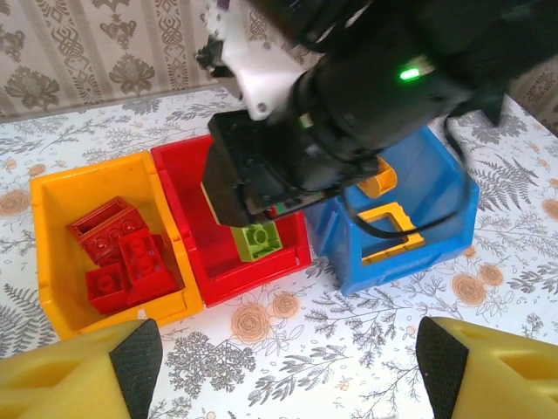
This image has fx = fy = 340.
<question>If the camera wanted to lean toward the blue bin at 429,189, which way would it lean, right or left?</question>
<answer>right</answer>
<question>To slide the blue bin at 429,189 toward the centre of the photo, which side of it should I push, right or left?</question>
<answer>right</answer>
